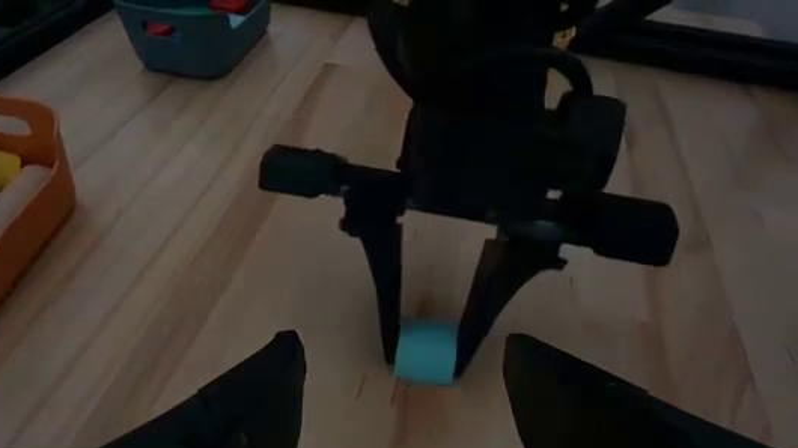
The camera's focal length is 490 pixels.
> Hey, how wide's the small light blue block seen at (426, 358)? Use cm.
2.8 cm
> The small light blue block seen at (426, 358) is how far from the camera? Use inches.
9.5 in
